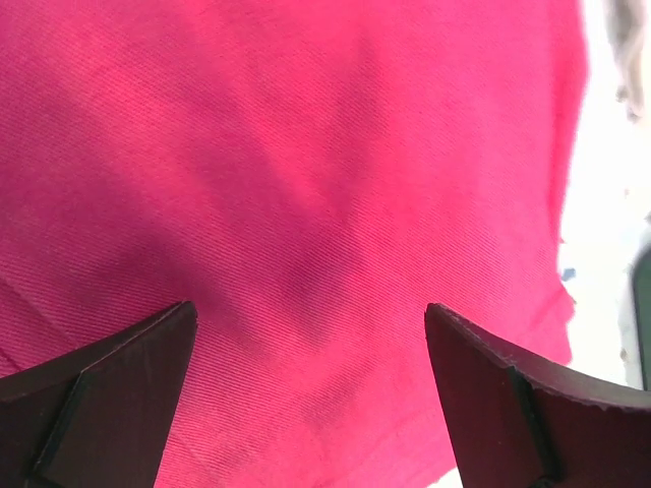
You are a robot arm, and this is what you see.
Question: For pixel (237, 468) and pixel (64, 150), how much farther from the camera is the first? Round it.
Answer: About 6 cm further away.

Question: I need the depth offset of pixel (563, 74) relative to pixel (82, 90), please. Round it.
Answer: by 7 cm

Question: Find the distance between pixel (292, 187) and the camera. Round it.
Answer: About 15 cm.

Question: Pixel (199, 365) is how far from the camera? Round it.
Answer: About 15 cm.

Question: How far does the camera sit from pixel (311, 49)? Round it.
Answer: Estimated at 14 cm.

